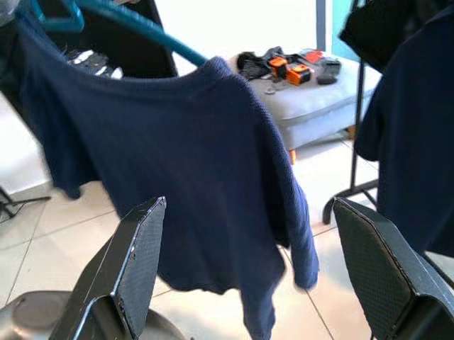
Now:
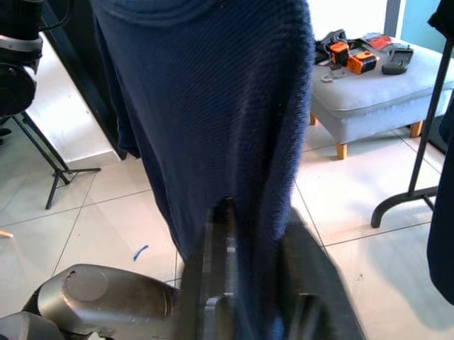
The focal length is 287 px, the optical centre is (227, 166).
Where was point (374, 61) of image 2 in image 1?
[309, 73]
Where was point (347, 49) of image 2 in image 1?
[285, 63]
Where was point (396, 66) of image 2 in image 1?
[328, 77]
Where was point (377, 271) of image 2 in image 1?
[331, 264]
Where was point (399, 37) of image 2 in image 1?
[329, 52]
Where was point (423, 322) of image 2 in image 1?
hidden
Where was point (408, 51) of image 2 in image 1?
[337, 63]
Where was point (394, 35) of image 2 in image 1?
[324, 50]
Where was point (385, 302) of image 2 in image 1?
[341, 291]
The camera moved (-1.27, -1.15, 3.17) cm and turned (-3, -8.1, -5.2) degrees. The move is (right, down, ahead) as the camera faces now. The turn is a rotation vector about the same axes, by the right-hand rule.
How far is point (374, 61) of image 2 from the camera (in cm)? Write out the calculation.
In image 1: (309, 73)
Lens distortion: small
With the camera's turn undone = (309, 73) rotated by (3, 8.1, 5.2) degrees = (367, 61)
Disparity in x = 367 - 374 = -7 px, too small to triangulate
Depth by eye: about 112.8 cm
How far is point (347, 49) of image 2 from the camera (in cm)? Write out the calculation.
In image 1: (285, 63)
Lens distortion: small
With the camera's turn undone = (285, 63) rotated by (3, 8.1, 5.2) degrees = (341, 49)
Disparity in x = 341 - 347 = -6 px, too small to triangulate
Depth by eye: about 119.0 cm
